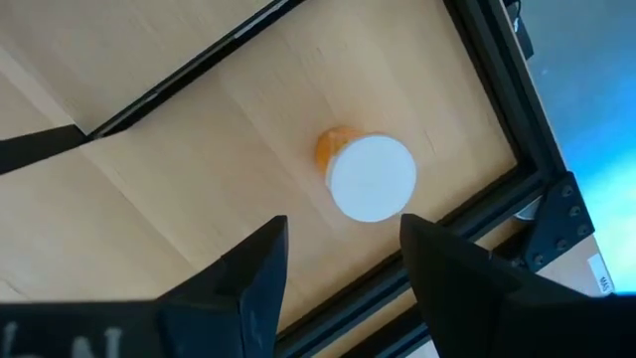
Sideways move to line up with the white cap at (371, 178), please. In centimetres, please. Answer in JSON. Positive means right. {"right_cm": 1.6}
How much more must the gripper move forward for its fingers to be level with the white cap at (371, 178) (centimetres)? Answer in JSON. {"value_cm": 5.3}
